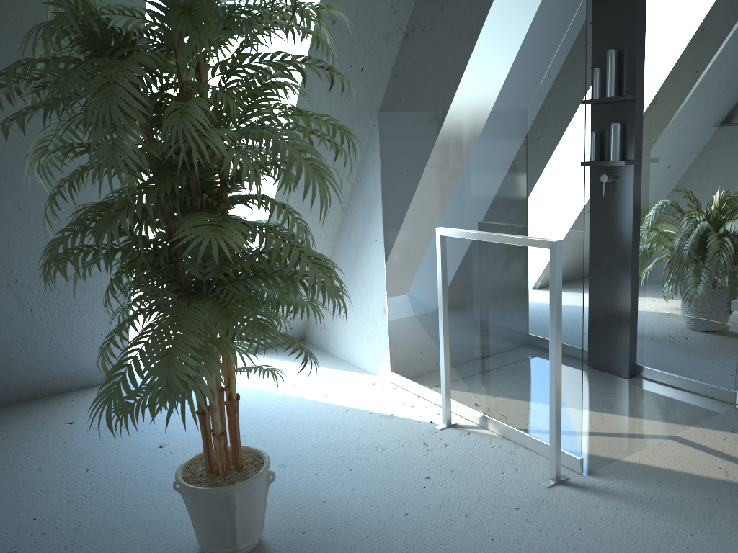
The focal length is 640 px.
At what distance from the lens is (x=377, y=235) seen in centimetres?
322

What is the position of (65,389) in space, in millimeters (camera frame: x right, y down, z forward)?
(-1624, 603, 3418)

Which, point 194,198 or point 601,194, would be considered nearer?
point 194,198

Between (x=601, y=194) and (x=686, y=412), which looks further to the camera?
(x=601, y=194)

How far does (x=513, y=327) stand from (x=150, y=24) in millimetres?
1642

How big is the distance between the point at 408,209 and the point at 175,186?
1506 mm

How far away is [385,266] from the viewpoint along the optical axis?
10.5ft

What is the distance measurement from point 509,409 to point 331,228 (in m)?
1.46

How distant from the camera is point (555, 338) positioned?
2139mm

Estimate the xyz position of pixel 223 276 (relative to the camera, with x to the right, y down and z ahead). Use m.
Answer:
(-0.37, 0.00, 1.63)

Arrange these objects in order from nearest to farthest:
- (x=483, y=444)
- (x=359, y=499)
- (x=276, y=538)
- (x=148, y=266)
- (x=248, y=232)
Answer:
1. (x=248, y=232)
2. (x=148, y=266)
3. (x=276, y=538)
4. (x=359, y=499)
5. (x=483, y=444)

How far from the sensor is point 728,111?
2659mm

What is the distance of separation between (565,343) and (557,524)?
0.61 meters

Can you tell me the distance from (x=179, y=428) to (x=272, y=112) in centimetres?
169

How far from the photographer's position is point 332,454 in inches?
100

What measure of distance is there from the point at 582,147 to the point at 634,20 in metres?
1.20

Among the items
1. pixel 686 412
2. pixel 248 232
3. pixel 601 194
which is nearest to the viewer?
pixel 248 232

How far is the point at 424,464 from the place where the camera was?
2.43m

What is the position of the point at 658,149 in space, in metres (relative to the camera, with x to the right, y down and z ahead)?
(1.33, -0.59, 2.95)

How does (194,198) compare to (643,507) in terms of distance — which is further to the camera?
(643,507)

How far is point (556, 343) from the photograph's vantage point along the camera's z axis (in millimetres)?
2141

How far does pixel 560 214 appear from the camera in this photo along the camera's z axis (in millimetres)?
2207

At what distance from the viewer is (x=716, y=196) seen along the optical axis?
9.03 ft
